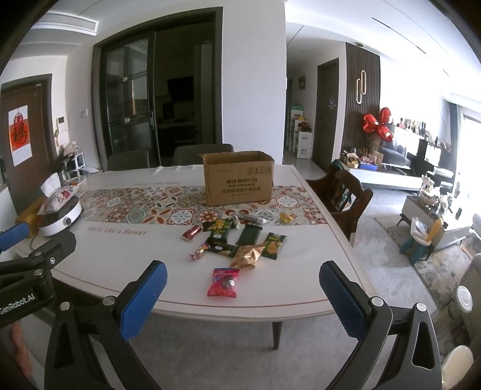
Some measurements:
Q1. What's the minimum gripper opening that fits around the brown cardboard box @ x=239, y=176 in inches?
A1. 8.8 inches

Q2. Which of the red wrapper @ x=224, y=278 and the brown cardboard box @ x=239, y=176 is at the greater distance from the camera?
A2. The brown cardboard box

